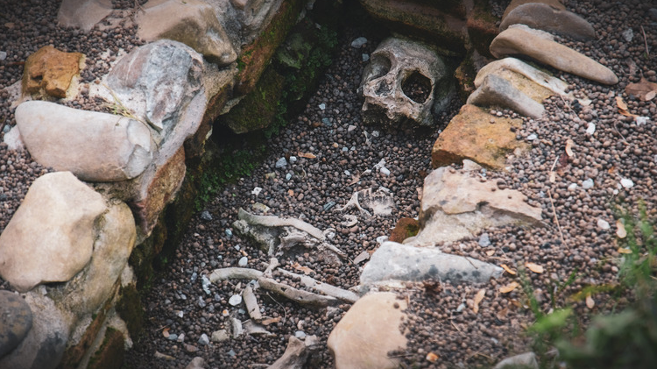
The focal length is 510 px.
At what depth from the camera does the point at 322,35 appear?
465cm

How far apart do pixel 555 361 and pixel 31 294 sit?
2.52 meters

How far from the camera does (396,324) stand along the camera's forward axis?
8.55 ft

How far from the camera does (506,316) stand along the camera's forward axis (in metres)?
2.59

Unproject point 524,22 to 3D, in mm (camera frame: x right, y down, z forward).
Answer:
(1398, -1157, 3660)

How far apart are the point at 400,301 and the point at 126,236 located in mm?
1631

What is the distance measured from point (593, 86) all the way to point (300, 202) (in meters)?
2.26

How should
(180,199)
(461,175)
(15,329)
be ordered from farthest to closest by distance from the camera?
(180,199)
(461,175)
(15,329)

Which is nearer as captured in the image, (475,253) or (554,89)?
(475,253)

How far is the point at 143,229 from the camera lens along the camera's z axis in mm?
3267

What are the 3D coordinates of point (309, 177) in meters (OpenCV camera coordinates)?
(-0.16, -0.06, 4.27)

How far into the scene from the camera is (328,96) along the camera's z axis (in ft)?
15.3

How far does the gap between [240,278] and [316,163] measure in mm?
1195

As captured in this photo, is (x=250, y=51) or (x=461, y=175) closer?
(x=461, y=175)

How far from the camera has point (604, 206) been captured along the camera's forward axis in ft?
9.46

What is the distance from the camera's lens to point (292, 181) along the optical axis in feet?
13.9

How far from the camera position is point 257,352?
3.34 metres

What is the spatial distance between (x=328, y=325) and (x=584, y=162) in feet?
6.17

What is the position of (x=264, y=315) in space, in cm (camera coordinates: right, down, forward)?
(-44, 90, 351)

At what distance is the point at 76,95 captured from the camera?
10.4 ft

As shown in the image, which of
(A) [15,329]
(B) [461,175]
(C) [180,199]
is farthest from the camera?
(C) [180,199]

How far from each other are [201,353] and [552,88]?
2903mm
